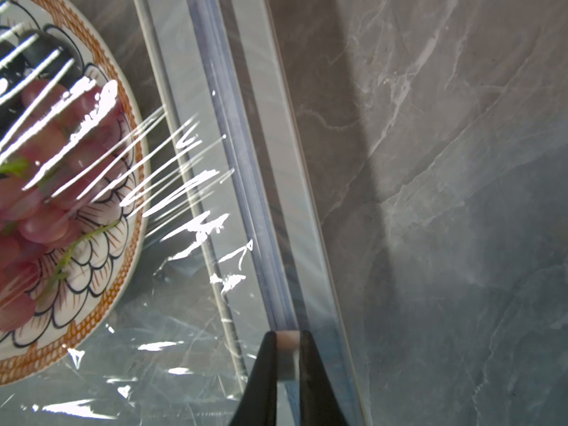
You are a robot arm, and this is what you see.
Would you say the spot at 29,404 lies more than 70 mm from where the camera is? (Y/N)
Y
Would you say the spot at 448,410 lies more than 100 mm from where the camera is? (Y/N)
Y
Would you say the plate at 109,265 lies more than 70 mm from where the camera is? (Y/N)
Y
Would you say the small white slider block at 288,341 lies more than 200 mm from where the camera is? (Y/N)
N
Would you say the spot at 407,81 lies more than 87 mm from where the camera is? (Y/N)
Y
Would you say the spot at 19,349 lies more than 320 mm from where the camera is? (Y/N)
N
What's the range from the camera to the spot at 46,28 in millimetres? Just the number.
118
